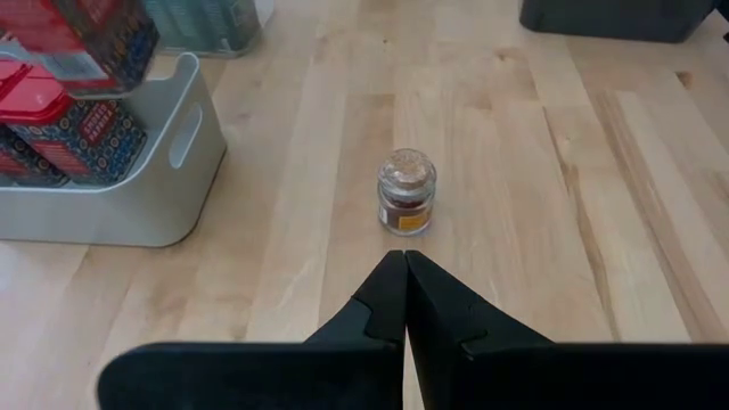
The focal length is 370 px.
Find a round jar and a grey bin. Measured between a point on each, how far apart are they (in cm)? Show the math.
Round jar: pixel (406, 175), depth ≈ 23.5 cm
Grey bin: pixel (140, 212), depth ≈ 24.3 cm
Offset in the image plane ≈ 17.6 cm
Depth offset = 24.3 - 23.5 = 0.8 cm
Straight-line distance = sqrt(offset in the image plane^2 + depth offset^2) = sqrt(17.6^2 + 0.8^2) = 17.6 cm
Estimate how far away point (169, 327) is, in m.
0.245
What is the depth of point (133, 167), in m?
0.328
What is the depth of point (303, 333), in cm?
23.9
